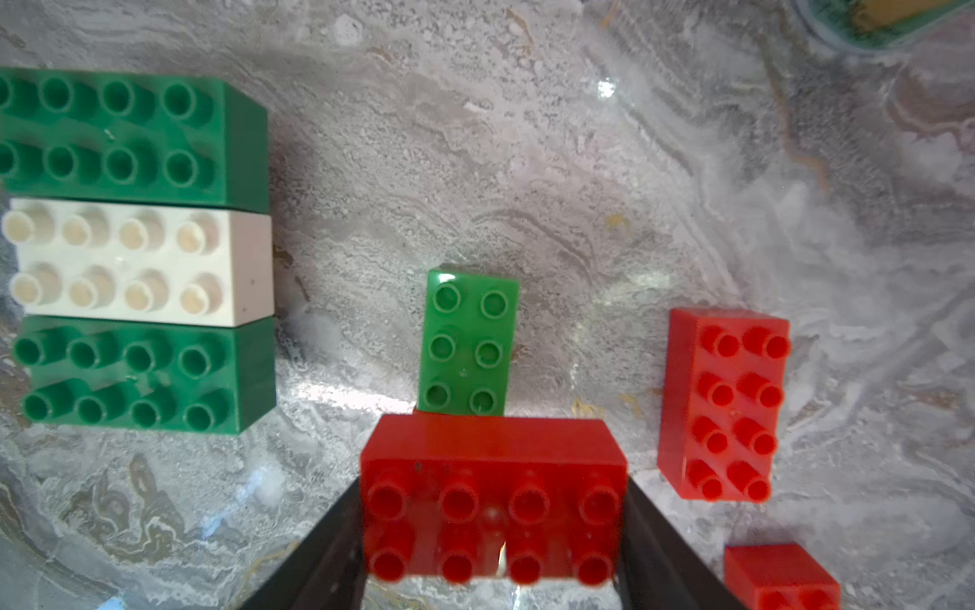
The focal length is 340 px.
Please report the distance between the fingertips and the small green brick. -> Estimated at 4.4 centimetres.
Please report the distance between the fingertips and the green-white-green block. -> Estimated at 11.6 centimetres.
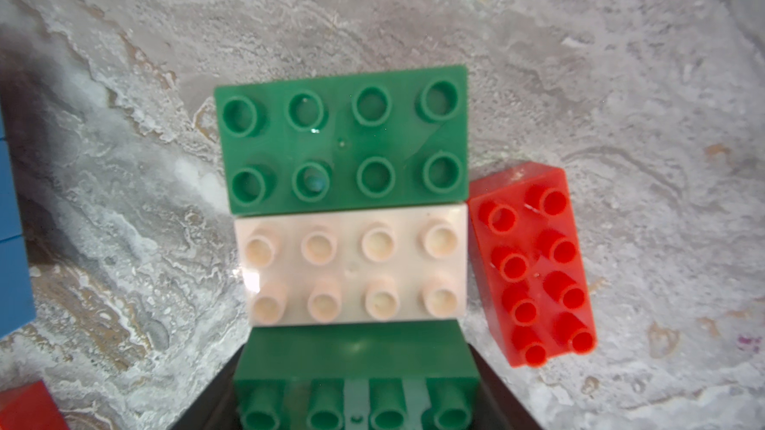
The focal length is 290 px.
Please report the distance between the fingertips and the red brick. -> Estimated at 6.7 centimetres.
